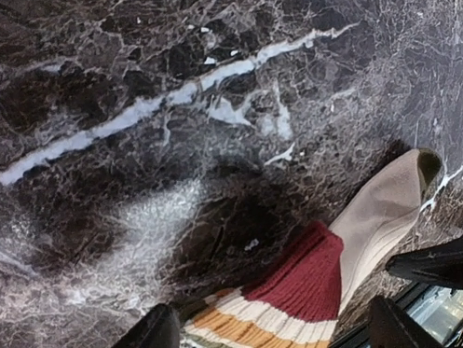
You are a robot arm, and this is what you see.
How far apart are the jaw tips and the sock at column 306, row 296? Roughly 42 mm.
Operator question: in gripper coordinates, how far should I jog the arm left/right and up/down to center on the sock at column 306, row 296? Right 15 mm and down 26 mm.
